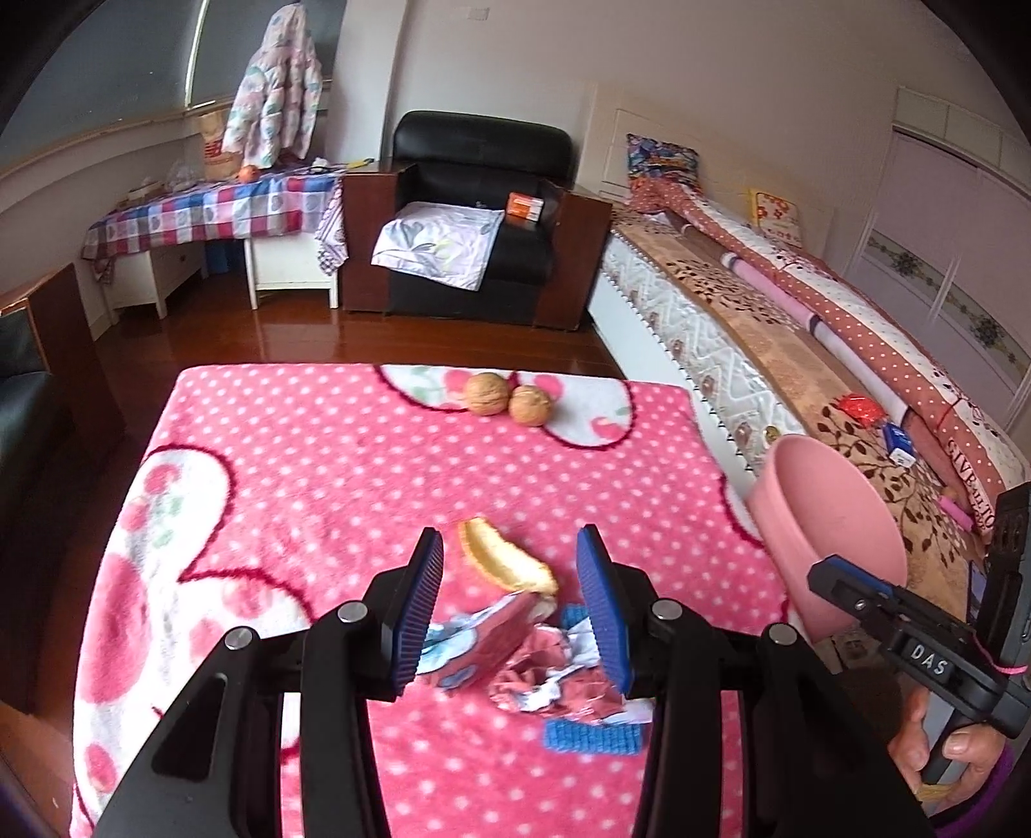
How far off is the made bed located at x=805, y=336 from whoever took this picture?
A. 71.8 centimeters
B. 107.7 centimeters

A

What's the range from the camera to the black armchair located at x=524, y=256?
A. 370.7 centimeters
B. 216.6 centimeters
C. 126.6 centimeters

C

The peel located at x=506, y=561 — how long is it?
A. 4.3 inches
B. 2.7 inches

B

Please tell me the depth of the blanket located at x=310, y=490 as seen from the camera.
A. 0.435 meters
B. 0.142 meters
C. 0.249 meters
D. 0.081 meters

C

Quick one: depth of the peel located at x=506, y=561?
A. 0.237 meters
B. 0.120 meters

A

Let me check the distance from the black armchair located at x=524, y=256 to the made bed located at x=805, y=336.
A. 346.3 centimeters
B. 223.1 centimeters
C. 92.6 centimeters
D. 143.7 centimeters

C

